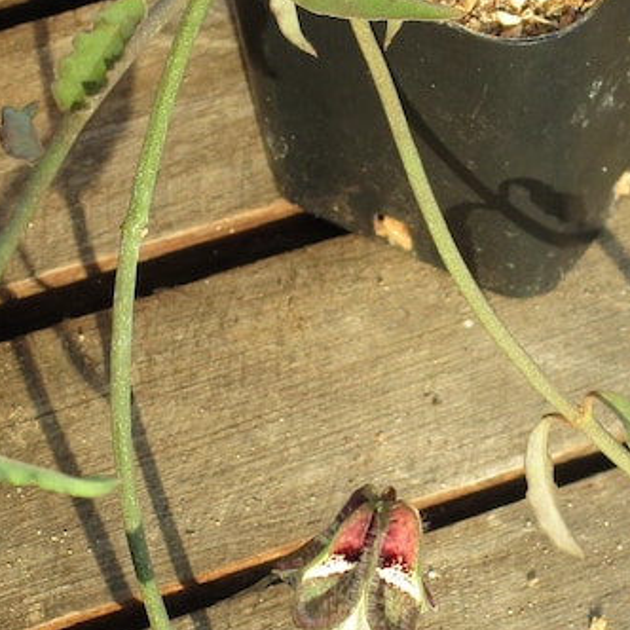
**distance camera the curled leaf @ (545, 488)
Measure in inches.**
Maybe 24.7in.

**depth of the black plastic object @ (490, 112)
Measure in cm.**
It's 65.8cm away.

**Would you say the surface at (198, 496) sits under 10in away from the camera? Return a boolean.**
False

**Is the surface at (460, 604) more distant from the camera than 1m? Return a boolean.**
False

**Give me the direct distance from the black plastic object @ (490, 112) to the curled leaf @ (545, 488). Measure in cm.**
Roughly 8.5cm.

